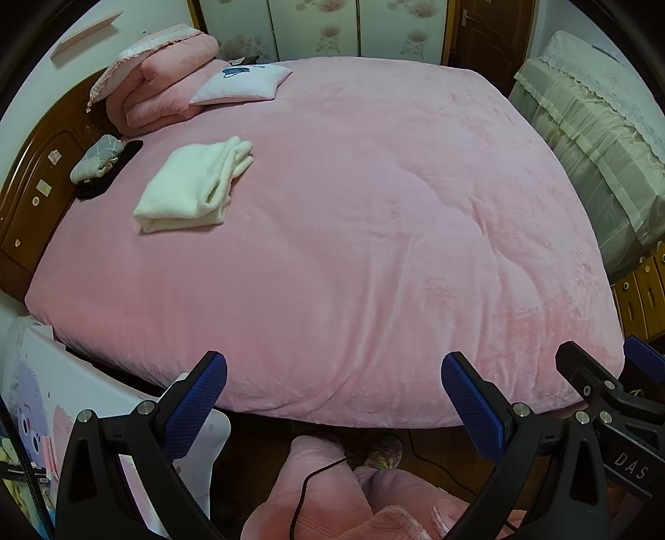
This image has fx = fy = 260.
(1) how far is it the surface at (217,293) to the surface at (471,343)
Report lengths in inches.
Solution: 18.0
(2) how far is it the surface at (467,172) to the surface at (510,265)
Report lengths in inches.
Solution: 11.1
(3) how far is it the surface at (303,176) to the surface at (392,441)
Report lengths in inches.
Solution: 37.3
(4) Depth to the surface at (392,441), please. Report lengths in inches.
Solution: 32.7
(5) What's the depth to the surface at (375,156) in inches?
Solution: 23.5
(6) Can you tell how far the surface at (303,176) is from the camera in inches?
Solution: 22.7
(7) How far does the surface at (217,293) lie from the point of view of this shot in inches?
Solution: 17.7
